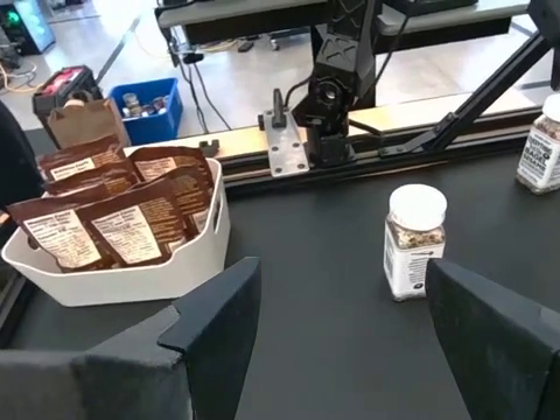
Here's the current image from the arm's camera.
Tell me which is closer to the gripper's fingertips, the jar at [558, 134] or the white lid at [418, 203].
the white lid
Could you check whether the gripper is right or left of the white tray at [166, 280] in this image?
right
Is advancing the gripper 50cm enough to take its fingertips past the white tray at [166, 280]? Write 1 for yes and 0 for no.
1
up or down in the image to move the gripper away from the white tray at [166, 280]?
up
